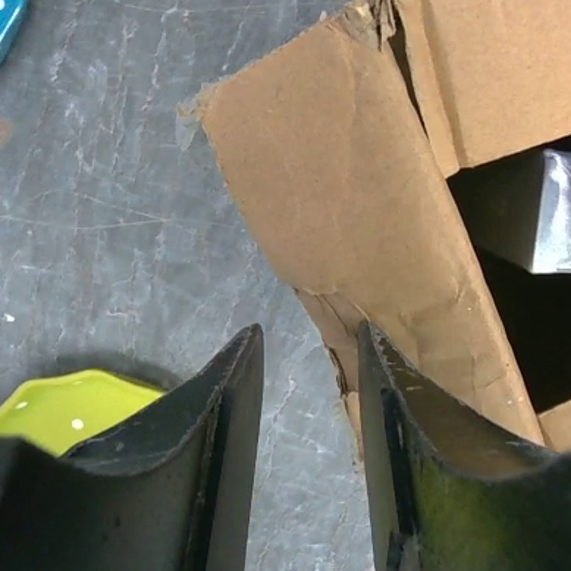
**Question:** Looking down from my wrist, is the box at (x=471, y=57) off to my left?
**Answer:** No

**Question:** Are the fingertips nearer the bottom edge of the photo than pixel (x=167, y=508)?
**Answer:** No

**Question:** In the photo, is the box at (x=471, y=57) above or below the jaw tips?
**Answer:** Above

